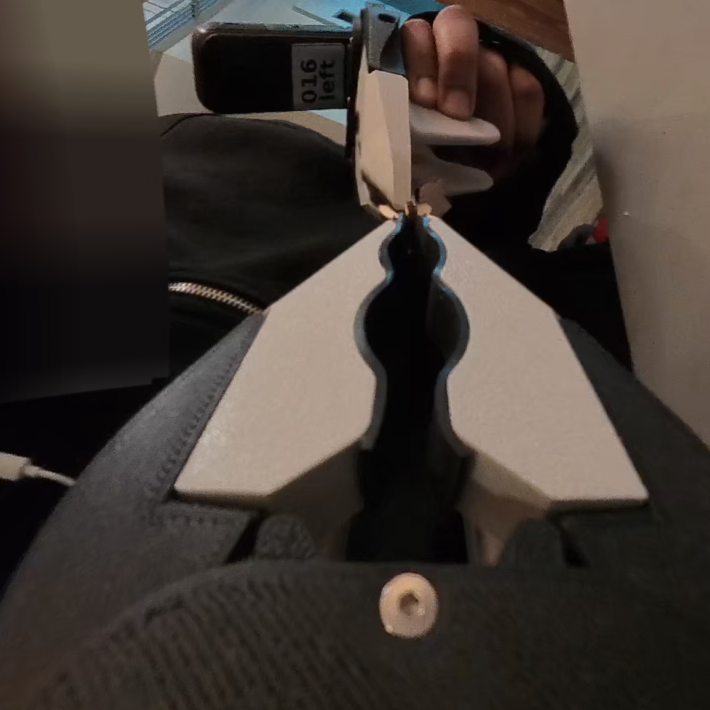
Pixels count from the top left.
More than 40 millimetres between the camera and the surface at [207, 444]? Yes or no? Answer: Yes.
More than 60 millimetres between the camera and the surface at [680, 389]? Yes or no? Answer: Yes.
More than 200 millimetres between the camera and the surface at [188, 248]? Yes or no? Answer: Yes.
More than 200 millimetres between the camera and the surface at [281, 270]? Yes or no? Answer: Yes.
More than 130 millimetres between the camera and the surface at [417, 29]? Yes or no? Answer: Yes.
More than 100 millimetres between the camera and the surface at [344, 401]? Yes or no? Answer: No.
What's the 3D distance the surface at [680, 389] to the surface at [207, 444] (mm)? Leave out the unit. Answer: 138
